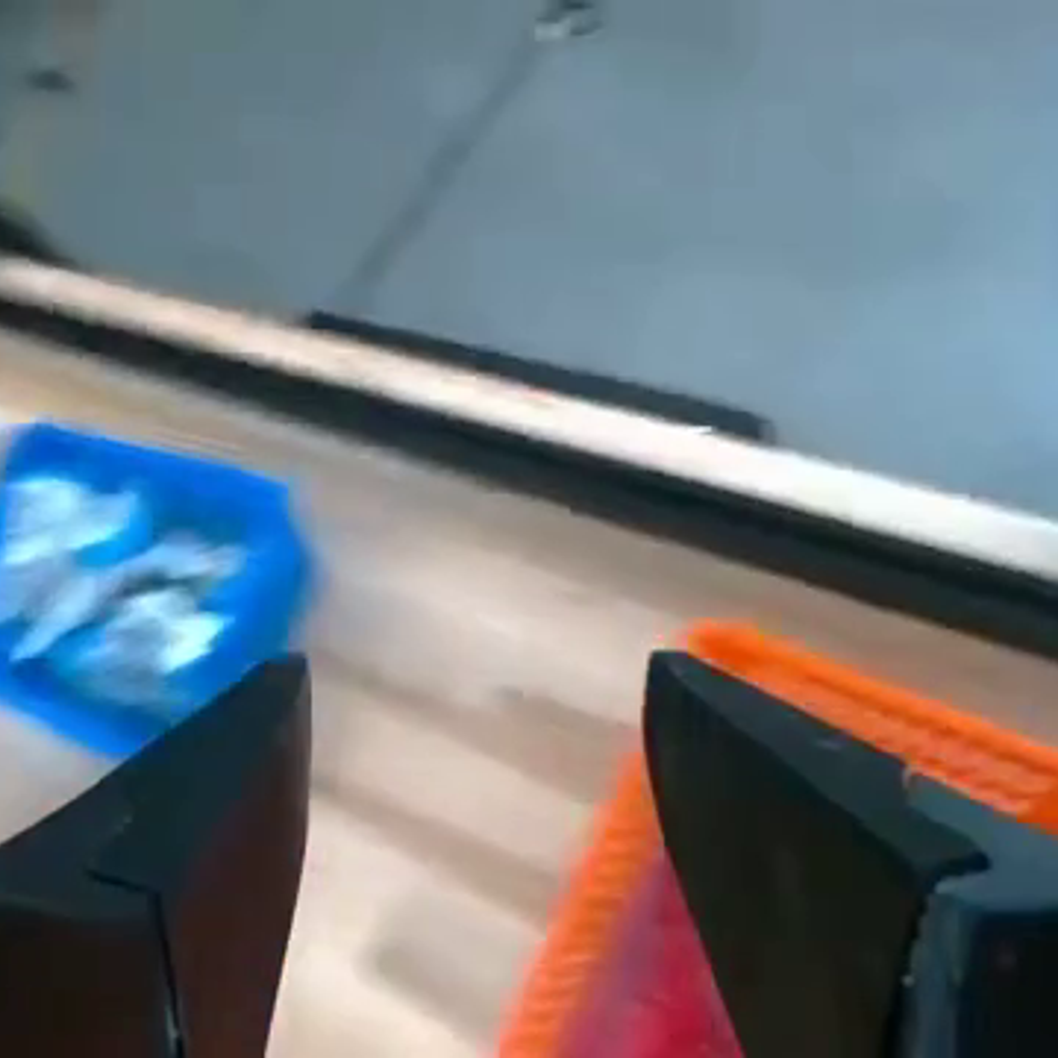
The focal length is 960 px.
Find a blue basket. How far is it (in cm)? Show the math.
Location: (113, 583)
Endpoints: (65, 733), (189, 453)
Size in pixels = √((189 - 65)² + (733 - 453)²) = 306 px
Physical size ≈ 11.6 cm
Distance = focal length · physical size / size in pixels = 960 · 11.6 / 306 = 36.4 cm
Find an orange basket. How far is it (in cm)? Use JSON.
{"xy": [912, 724], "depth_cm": 25.0}
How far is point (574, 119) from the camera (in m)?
1.538
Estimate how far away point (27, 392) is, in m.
0.514
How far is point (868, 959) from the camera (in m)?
0.065
